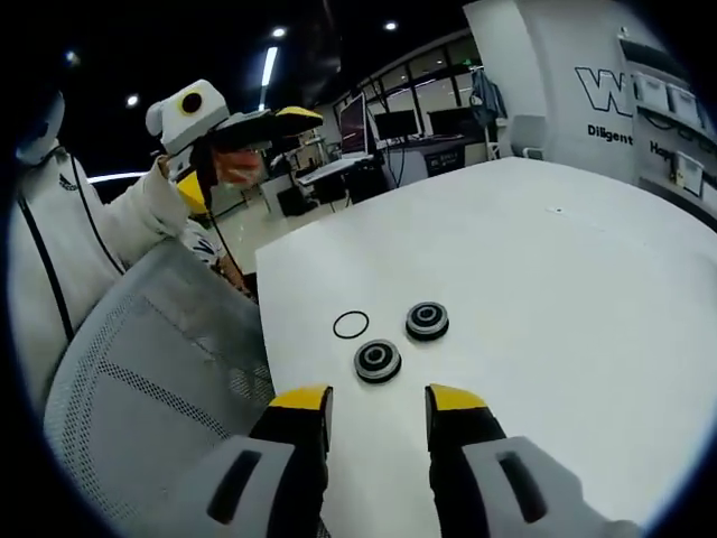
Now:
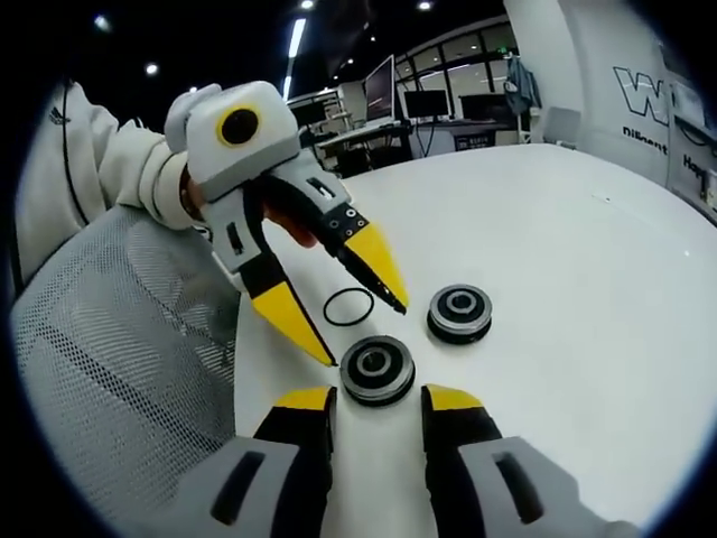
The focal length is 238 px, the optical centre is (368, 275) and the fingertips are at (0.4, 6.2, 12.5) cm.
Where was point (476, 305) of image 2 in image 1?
[437, 315]
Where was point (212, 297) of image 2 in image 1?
[238, 326]
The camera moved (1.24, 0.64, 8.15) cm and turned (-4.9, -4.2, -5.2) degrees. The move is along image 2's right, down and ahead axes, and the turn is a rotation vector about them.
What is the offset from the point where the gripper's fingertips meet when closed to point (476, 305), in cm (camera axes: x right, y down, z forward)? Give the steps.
In image 1: (437, 315)
Lens distortion: too large to triangulate
Estimated depth ≈ 14.0 cm
Right of the camera ≈ 6.9 cm
Down from the camera ≈ 1.9 cm
From the fingertips = (right, down, depth) - fingertips = (6.9, 1.9, 14.0) - (0.4, 6.2, 12.5) = (6.5, -4.3, 1.5) cm
Would the fingertips close on that exact spot? no
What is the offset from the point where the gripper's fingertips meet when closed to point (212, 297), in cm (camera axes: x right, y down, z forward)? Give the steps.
In image 1: (238, 326)
Lens distortion: too large to triangulate
Estimated depth ≈ 22.7 cm
Right of the camera ≈ -17.8 cm
Down from the camera ≈ 2.5 cm
From the fingertips = (right, down, depth) - fingertips = (-17.8, 2.5, 22.7) - (0.4, 6.2, 12.5) = (-18.2, -3.7, 10.2) cm
Would the fingertips close on that exact spot? no
